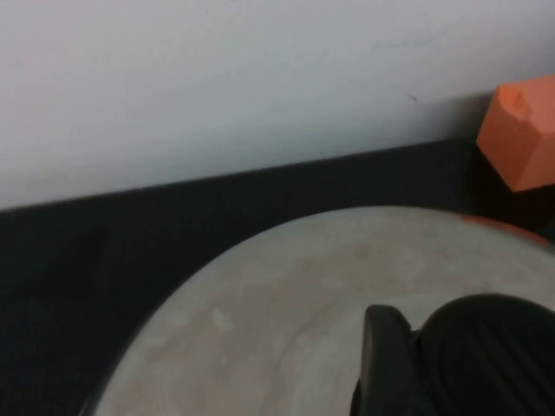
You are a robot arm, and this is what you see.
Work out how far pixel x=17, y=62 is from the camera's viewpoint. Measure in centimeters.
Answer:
The depth of pixel x=17, y=62 is 24.4 centimeters.
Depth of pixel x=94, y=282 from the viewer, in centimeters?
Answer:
The estimated depth of pixel x=94, y=282 from the camera is 26.5 centimeters.
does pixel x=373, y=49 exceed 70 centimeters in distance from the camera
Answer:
no
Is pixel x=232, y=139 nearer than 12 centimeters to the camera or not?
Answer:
no
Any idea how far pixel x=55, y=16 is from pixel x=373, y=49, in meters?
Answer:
The actual distance between pixel x=55, y=16 and pixel x=373, y=49 is close to 0.155 meters.
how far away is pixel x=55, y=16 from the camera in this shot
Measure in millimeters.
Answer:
Pixel x=55, y=16 lies at roughly 232 millimeters from the camera.
